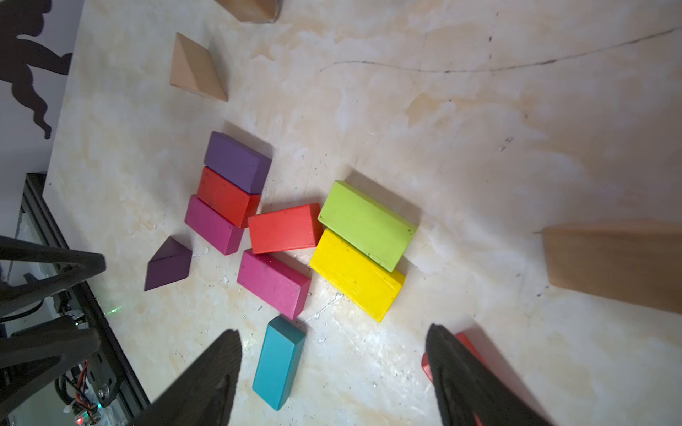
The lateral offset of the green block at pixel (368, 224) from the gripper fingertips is 2.2cm to the right.
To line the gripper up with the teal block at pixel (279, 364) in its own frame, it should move 4.4cm to the left and 10.4cm down.
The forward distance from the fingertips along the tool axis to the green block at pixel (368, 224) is 7.2cm.
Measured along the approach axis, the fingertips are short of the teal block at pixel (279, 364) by 5.5cm.
